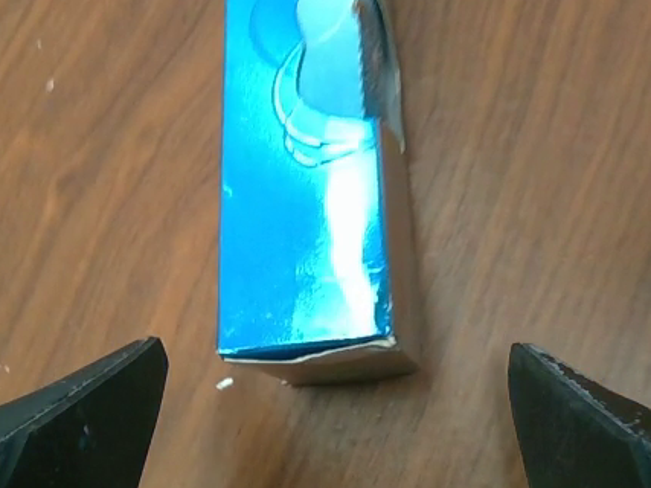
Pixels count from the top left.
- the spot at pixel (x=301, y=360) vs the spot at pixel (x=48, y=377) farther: The spot at pixel (x=48, y=377)
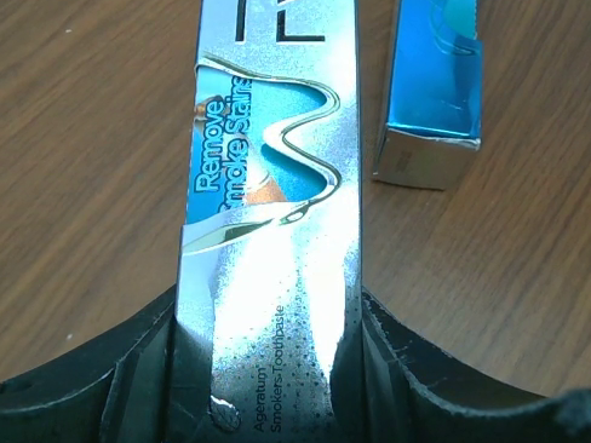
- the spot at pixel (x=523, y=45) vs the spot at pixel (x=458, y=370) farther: The spot at pixel (x=523, y=45)
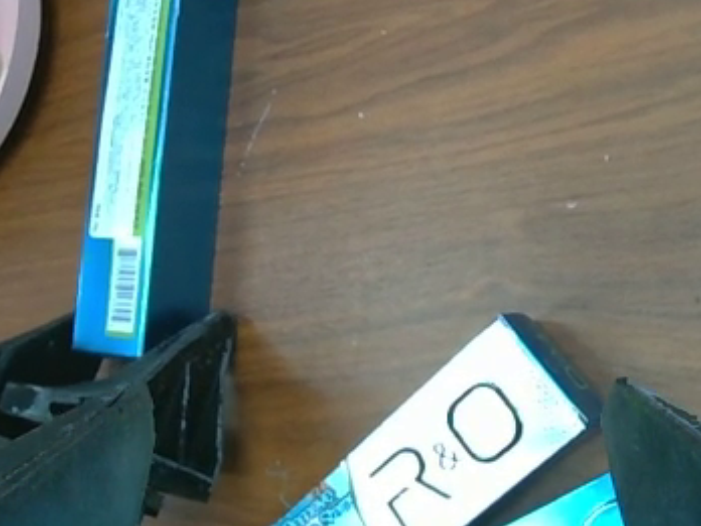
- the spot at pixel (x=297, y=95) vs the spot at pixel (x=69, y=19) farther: The spot at pixel (x=69, y=19)
